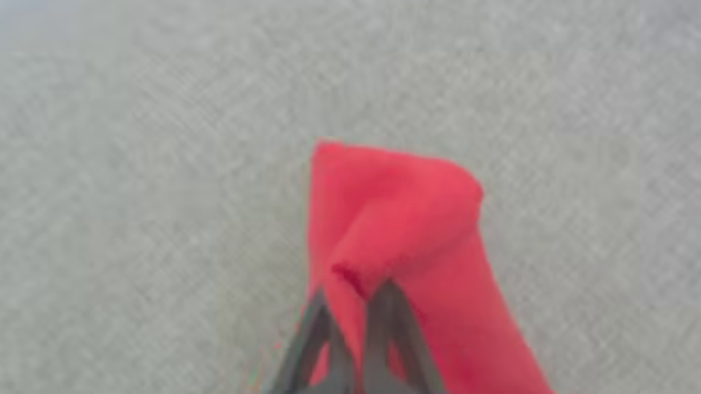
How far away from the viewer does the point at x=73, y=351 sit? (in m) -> Close to 0.20 m.
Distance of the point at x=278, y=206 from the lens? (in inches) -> Its depth is about 9 in.
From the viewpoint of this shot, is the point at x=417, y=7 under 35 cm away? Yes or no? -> Yes
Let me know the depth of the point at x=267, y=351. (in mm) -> About 193 mm.
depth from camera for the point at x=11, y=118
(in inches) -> Its depth is about 10 in.
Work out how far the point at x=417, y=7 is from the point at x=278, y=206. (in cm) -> It comes to 10 cm.
